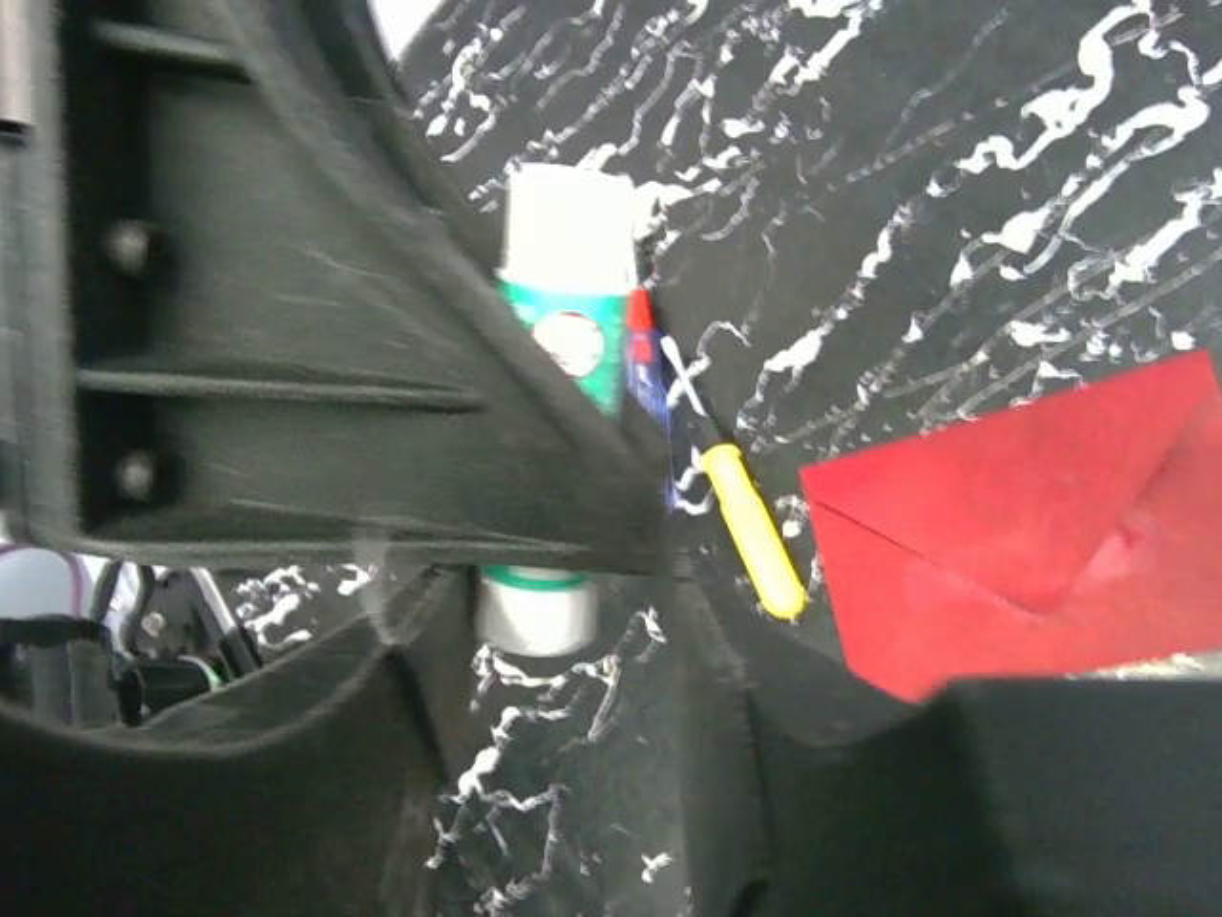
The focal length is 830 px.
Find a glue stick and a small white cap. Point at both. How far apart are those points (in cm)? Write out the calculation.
Glue stick: at (568, 276), depth: about 11.6 cm
Small white cap: at (568, 211), depth: about 11.5 cm
Offset in the image plane: about 0.9 cm
Depth offset = 11.6 - 11.5 = 0.1 cm
Straight-line distance = sqrt(offset in the image plane^2 + depth offset^2) = sqrt(0.9^2 + 0.1^2) = 0.9 cm
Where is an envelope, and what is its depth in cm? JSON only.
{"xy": [1053, 543], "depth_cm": 32.6}
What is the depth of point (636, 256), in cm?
45.0
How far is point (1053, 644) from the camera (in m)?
0.319
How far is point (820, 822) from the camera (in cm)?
5.2
